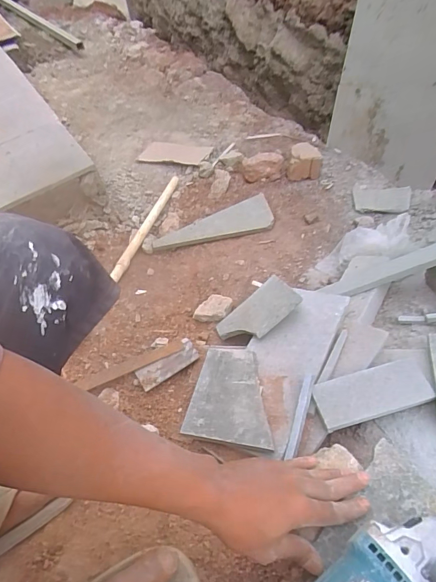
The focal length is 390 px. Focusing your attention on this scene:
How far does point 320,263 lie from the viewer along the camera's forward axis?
0.836m

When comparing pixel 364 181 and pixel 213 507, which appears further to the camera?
pixel 364 181

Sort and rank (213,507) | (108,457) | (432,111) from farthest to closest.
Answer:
(432,111)
(213,507)
(108,457)

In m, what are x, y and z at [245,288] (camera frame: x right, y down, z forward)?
(0.057, -0.005, 0.821)

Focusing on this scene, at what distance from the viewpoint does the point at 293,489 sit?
364mm

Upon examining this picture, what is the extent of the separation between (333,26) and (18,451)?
2049 mm

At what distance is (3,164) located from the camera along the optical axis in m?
1.035

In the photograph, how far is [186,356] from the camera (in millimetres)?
676

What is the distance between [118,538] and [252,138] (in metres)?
1.115

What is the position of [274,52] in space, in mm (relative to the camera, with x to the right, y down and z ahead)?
(288, -1223, 2088)

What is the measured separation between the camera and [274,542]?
349 mm

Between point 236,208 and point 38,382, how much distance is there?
30.24 inches

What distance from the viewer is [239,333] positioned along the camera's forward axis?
2.248 feet

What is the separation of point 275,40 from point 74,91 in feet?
3.398

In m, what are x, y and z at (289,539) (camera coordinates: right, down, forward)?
(0.069, 0.238, 0.365)

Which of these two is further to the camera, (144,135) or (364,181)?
(144,135)

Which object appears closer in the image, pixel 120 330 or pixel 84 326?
pixel 84 326

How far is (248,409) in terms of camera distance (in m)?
0.538

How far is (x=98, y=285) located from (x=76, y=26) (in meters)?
2.613

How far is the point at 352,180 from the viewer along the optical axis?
3.308 feet

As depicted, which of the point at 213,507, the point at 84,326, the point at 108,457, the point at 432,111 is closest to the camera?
the point at 108,457

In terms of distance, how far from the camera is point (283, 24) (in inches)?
78.23

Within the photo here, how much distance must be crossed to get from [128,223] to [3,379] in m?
0.812
